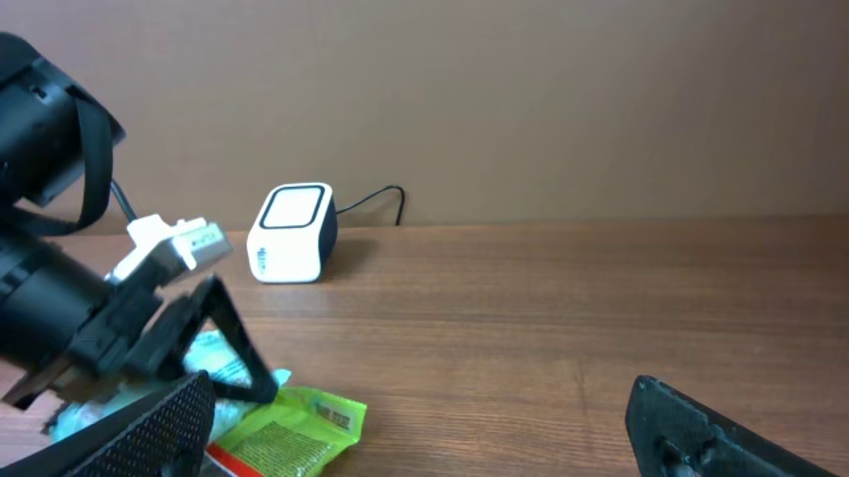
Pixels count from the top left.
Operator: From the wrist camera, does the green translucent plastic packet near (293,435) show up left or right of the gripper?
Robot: Left, I think.
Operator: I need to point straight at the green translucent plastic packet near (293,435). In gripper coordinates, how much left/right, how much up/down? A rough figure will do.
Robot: The gripper should go 3in left and 7in down.
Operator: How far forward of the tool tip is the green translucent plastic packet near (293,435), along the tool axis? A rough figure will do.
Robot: That'd be 5in.
